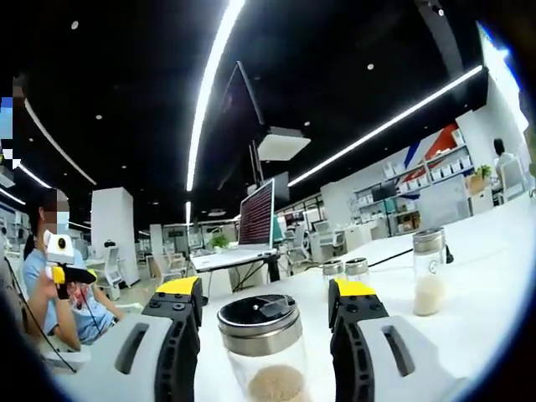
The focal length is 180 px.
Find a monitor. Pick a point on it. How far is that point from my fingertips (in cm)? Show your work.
Where the fingertips would meet: pixel (281, 272), depth ~ 12.8 cm
Monitor: pixel (255, 229), depth ~ 68.1 cm
Forward = object depth - fingertip depth = 68.1 - 12.8 = 55.3 cm
Right of the fingertips ~ -5.3 cm
Down from the fingertips ~ 6.0 cm
Total distance = sqrt(forward**2 + right**2 + down**2) = sqrt(55.3**2 + (-5.3)**2 + 6.0**2) = 55.9 cm
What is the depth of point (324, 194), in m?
5.615
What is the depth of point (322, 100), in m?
2.611
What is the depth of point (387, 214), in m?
3.132
